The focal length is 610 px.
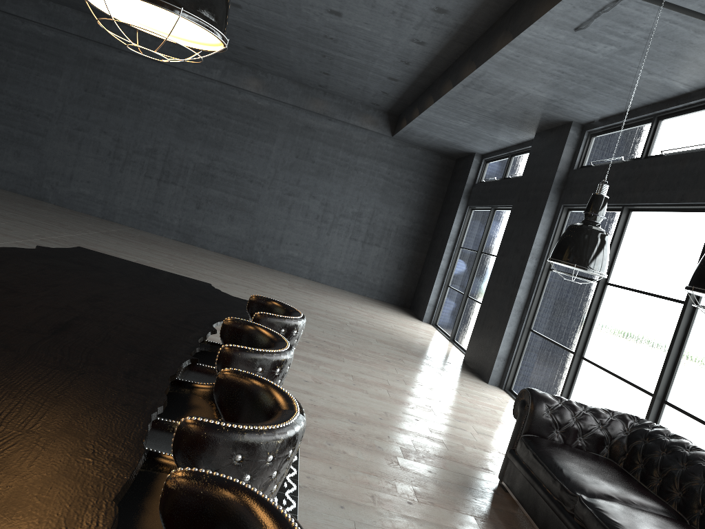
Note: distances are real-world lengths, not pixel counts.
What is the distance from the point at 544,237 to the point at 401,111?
20.7 ft

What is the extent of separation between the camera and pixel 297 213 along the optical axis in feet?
47.6

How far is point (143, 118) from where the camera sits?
1406cm

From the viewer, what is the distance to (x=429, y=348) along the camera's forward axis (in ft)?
33.2

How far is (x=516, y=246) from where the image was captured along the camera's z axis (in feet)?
29.8

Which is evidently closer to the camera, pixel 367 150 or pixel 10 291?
pixel 10 291

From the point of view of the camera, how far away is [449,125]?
11.1 meters

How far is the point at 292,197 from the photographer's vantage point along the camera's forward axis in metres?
14.5

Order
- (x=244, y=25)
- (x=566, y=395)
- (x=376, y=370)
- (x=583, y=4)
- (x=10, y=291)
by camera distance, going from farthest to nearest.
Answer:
(x=244, y=25), (x=376, y=370), (x=566, y=395), (x=583, y=4), (x=10, y=291)

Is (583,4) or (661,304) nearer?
(583,4)

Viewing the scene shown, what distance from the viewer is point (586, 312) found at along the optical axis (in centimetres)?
704

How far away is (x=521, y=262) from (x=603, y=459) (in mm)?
4475

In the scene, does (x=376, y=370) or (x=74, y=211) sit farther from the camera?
(x=74, y=211)

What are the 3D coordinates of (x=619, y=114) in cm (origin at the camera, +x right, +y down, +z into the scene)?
(325, -175, 745)

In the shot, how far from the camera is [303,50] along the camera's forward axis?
11.1 meters

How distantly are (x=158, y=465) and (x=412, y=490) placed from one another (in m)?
2.73

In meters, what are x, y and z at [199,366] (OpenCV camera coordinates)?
(-0.68, 0.48, 2.72)

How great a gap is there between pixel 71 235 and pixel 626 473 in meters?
9.21

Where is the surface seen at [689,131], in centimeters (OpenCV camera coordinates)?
(336, -126, 609)

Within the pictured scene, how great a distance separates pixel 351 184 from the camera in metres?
14.6

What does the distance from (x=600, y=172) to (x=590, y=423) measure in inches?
154

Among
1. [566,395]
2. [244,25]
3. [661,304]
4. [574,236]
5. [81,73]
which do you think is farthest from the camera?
[81,73]

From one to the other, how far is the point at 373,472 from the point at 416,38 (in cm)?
634
